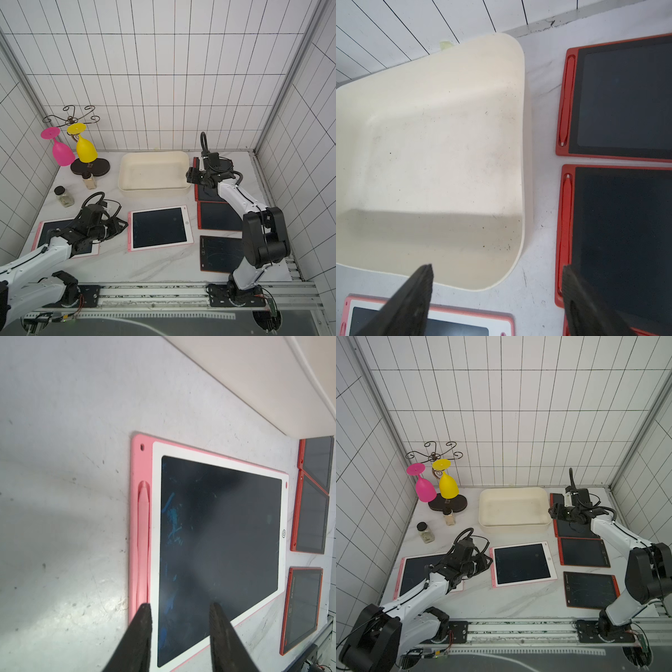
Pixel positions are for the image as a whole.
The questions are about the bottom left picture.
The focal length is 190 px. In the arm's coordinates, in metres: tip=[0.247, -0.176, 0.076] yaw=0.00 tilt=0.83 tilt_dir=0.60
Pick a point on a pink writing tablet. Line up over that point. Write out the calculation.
Pink writing tablet: pixel (218, 525)
Going straight down, the gripper lands at: (123, 575)
Gap right in the picture ≈ 0.108 m
Gap up in the picture ≈ 0.024 m
Picture right, in the arm's axes = (cos(yaw), sin(yaw)) = (cos(0.00), sin(0.00)) = (1.000, 0.000)
Picture up, in the arm's axes = (-sin(yaw), cos(yaw)) = (0.000, 1.000)
Move = gap right × picture right + gap up × picture up = 0.108 × (1.000, 0.000) + 0.024 × (0.000, 1.000) = (0.108, 0.024) m
New position = tip + move = (0.247, -0.176) + (0.108, 0.024) = (0.355, -0.152) m
Distance to move = √(0.108² + 0.024²) = 0.111 m
Lined up to begin with (within 0.02 m)? 0.111 ≥ 0.02, so no
